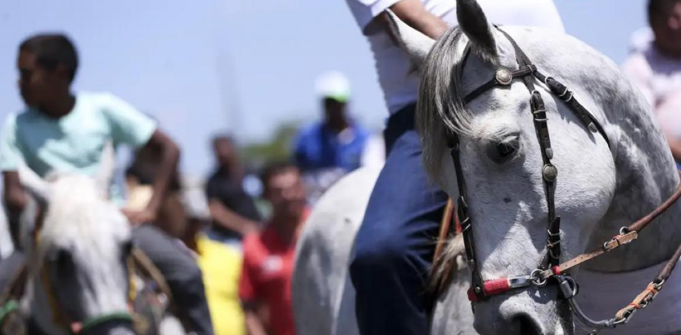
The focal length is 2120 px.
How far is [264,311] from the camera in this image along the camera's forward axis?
59.7ft

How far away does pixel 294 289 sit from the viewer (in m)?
11.9

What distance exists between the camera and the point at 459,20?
6.29 m

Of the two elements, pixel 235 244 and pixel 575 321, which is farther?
pixel 235 244

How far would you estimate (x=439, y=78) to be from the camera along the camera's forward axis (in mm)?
6441

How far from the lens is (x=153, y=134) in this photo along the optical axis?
13445 millimetres

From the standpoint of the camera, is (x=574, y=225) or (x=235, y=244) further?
(x=235, y=244)

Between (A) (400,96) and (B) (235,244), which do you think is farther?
(B) (235,244)

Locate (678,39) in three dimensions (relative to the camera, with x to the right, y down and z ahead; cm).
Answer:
(155, -59, 973)

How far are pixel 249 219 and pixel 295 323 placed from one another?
1281 cm

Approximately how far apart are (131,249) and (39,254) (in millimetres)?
547

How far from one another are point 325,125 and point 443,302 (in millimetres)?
12326

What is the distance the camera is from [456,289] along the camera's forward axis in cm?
782

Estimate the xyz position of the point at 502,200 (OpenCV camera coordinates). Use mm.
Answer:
(476, 96, 6223)

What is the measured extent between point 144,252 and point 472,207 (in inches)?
276

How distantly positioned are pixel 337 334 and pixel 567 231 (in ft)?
12.2

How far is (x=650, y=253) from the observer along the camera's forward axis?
6.90 m

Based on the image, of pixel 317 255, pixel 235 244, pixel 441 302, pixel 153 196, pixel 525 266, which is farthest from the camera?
pixel 235 244

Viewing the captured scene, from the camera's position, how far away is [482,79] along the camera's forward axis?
6445 mm

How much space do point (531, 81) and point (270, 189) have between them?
12004mm

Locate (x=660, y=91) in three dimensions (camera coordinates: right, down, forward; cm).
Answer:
(144, -34, 952)

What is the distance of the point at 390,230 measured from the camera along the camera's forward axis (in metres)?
7.92

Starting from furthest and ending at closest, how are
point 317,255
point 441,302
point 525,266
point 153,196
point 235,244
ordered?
point 235,244, point 153,196, point 317,255, point 441,302, point 525,266
